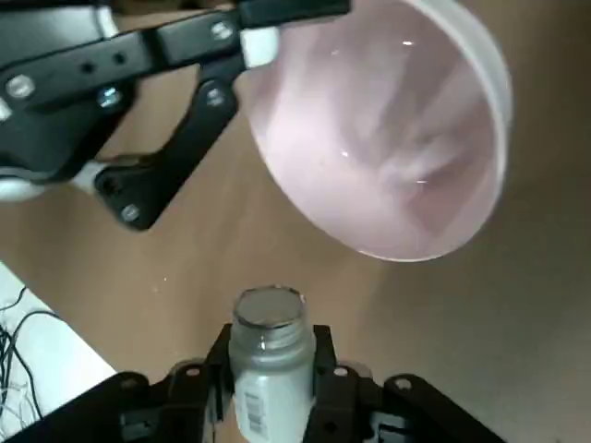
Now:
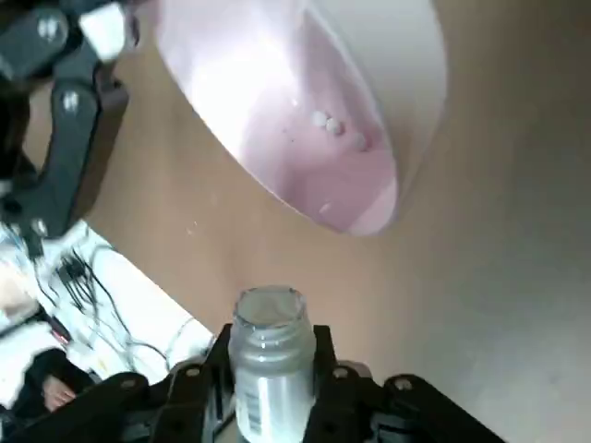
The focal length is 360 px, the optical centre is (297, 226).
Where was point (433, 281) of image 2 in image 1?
[427, 336]
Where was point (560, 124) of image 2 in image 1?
[540, 180]
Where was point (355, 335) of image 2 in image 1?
hidden
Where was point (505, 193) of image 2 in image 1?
[496, 243]
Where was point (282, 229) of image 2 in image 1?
[265, 284]
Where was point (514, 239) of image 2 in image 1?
[507, 288]
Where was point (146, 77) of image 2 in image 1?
[136, 128]
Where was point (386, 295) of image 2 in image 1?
[376, 355]
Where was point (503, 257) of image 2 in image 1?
[497, 307]
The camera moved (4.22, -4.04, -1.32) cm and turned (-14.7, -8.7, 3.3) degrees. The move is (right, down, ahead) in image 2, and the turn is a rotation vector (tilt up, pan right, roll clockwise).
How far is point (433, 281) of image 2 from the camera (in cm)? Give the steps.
Same point in image 1: (427, 336)
Lens distortion: small
Corrected for the turn = (427, 336) rotated by (14.7, 8.7, -3.3) degrees = (490, 235)
Parallax in x = 490 - 433 = 57 px
Pixels from centre = 490 - 297 = 193 px
Depth = (focal length * move right - pixels from centre * move ahead) / parallax = (360 * 4.22 - 193 * (-1.32)) / 57 = (1519.2 - (-254.76)) / 57 = 1773.96 / 57 = 31.1 cm
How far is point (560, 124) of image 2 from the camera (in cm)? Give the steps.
Same point in image 1: (540, 180)
Lens distortion: small
Corrected for the turn = (540, 180) rotated by (14.7, 8.7, -3.3) degrees = (648, 48)
Parallax in x = 648 - 560 = 88 px
Pixels from centre = 648 - 297 = 351 px
Depth = (focal length * move right - pixels from centre * move ahead) / parallax = (360 * 4.22 - 351 * (-1.32)) / 88 = (1519.2 - (-463.32)) / 88 = 1982.52 / 88 = 22.5 cm
